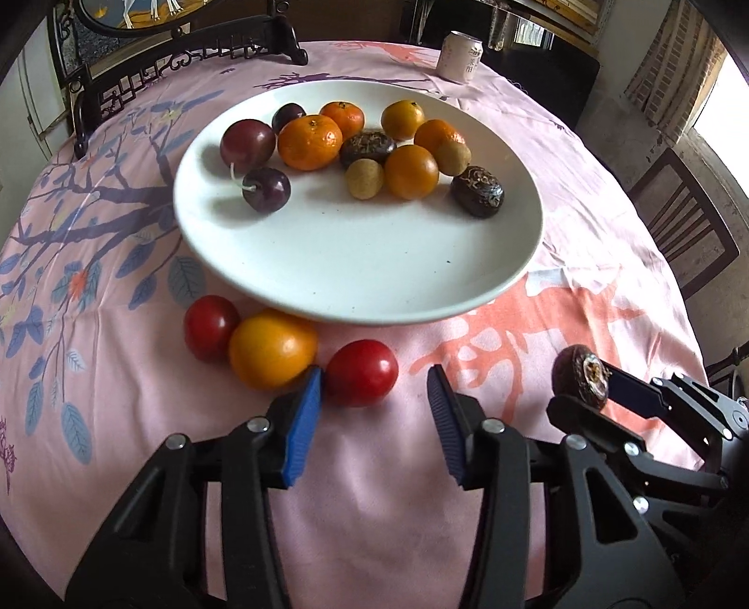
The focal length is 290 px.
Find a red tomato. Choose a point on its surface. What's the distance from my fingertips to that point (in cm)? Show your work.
Where the fingertips would meet: pixel (374, 372), depth ≈ 13.1 cm
Red tomato: pixel (361, 373), depth ≈ 11.4 cm
Forward = object depth - fingertip depth = 11.4 - 13.1 = -1.7 cm
Right of the fingertips ≈ -0.5 cm
Down from the fingertips ≈ -0.4 cm
Straight-line distance = √(forward² + right² + down²) = √((-1.7)² + (-0.5)² + (-0.4)²) = 1.8 cm
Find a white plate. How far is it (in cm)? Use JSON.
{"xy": [356, 272], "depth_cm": 15.5}
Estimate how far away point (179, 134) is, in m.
0.21
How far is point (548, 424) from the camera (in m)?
0.13
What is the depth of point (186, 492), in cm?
4.8
